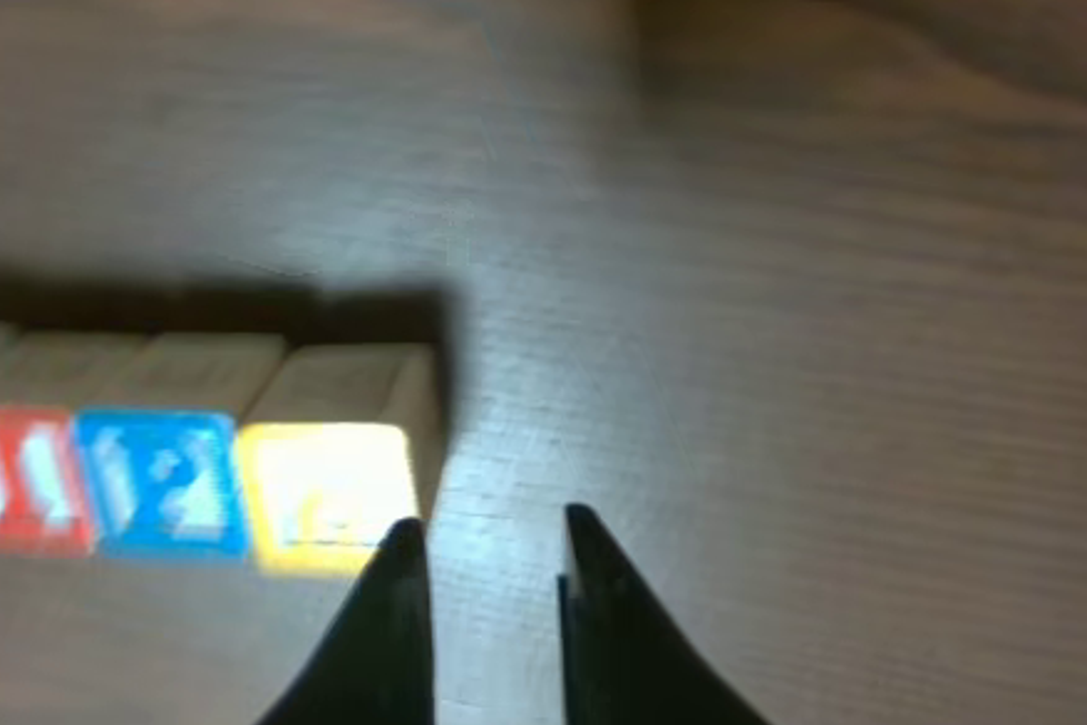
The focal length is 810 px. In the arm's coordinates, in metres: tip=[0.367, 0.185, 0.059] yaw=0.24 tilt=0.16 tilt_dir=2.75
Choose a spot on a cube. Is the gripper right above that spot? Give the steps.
Cube: pixel (341, 443)
Spot straight below the gripper: (519, 352)
Error right in the image ≈ -0.028 m
Error up in the image ≈ -0.006 m
Image right, in the arm's axes = (cos(yaw), sin(yaw)) = (cos(0.24), sin(0.24)) = (0.971, 0.238)
Image up, in the arm's axes = (-sin(yaw), cos(yaw)) = (-0.238, 0.971)
Move = error right × image right + error up × image up = -0.028 × (0.971, 0.238) + (-0.006) × (-0.238, 0.971) = (-0.026, -0.012) m
New position = tip + move = (0.367, 0.185) + (-0.026, -0.012) = (0.341, 0.173) m
Distance to move = √((-0.026)² + (-0.012)²) = 0.029 m
Lined up (within 0.02 m)? 0.029 ≥ 0.02, so no
